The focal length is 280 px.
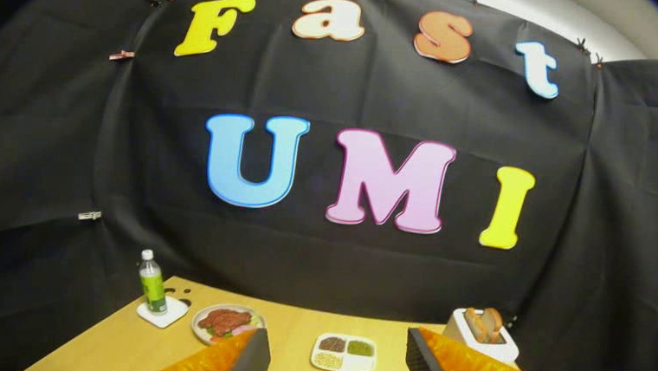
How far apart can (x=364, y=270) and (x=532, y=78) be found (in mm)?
967

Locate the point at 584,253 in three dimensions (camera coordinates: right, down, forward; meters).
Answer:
(0.906, 0.234, 0.670)

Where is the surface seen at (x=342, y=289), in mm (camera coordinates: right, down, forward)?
(42, 387, 872)

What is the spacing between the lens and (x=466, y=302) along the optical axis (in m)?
0.848

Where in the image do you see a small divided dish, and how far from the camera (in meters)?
(344,354), 0.581 meters

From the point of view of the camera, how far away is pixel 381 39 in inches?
30.88

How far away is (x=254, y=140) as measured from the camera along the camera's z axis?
836 mm

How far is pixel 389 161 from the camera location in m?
0.820

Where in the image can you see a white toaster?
(467, 341)

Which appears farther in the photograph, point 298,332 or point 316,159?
point 316,159

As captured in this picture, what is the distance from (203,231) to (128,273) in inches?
17.11

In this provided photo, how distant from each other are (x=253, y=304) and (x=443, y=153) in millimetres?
807

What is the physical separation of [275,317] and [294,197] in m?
0.425

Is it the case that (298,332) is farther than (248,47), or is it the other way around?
(248,47)

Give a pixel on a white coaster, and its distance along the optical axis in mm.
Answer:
[164,313], 635 mm

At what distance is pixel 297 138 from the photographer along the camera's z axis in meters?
0.828

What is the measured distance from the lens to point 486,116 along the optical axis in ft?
2.561

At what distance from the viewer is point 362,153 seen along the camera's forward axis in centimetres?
82.4

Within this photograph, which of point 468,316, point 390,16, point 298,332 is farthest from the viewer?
point 390,16

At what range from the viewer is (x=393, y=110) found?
804mm
